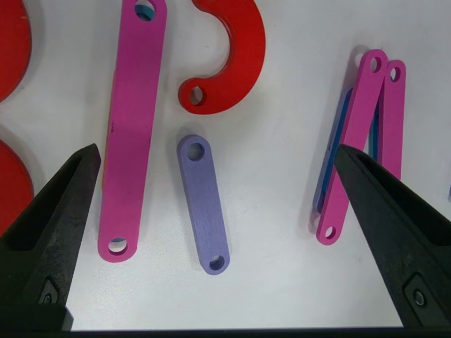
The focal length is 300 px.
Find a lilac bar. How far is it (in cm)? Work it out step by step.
Pixel: (197, 170)
Edge pixels: (188, 207), (219, 201)
Size in pixels = √((219 − 188)² + (207 − 201)²) = 32 px
Actual size ≈ 1.8 cm
Distance = focal length × actual size / size in pixels = 300 × 1.8 / 32 = 16.9 cm
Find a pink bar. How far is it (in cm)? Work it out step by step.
Pixel: (141, 33)
Edge pixels: (115, 262), (143, 20)
Size in pixels = √((143 − 115)² + (262 − 20)²) = 244 px
Actual size ≈ 11.8 cm
Distance = focal length × actual size / size in pixels = 300 × 11.8 / 244 = 14.5 cm
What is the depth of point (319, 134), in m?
0.198
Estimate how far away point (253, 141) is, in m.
0.181
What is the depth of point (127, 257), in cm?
15.7
